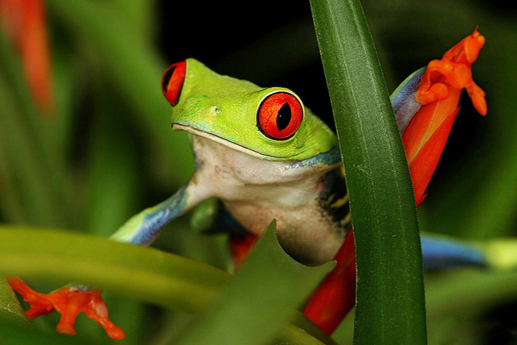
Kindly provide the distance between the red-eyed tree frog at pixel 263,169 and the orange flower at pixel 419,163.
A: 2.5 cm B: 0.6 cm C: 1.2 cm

A

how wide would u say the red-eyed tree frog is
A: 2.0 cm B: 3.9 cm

A

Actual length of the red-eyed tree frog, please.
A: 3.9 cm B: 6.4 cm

B

